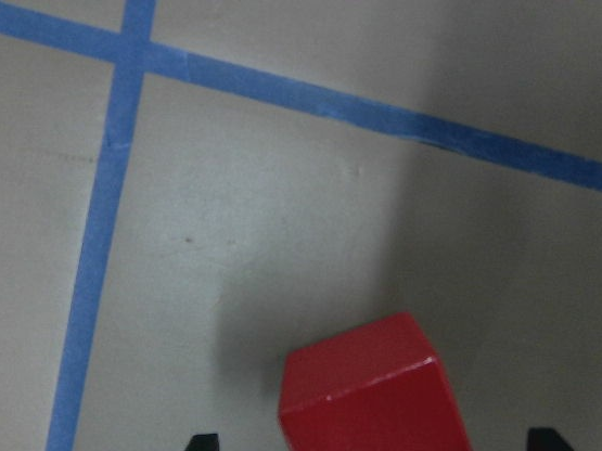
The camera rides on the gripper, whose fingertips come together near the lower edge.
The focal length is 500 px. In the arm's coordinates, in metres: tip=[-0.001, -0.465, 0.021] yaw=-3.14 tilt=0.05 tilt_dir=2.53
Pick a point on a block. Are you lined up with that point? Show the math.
Block: pixel (372, 423)
Going straight down, the gripper lands at: (369, 442)
Offset right in the image ≈ -0.001 m
Offset up in the image ≈ 0.015 m
Image right, in the arm's axes = (cos(yaw), sin(yaw)) = (cos(-3.14), sin(-3.14)) = (-1.000, -0.002)
Image up, in the arm's axes = (-sin(yaw), cos(yaw)) = (0.002, -1.000)
Move = offset right × image right + offset up × image up = -0.001 × (-1.000, -0.002) + 0.015 × (0.002, -1.000) = (0.001, -0.015) m
Goal = tip + move = (-0.001, -0.465) + (0.001, -0.015) = (0.000, -0.480) m
Distance to move = √(0.001² + (-0.015)²) = 0.015 m
Lined up (within 0.02 m)? 0.015 < 0.02, so yes
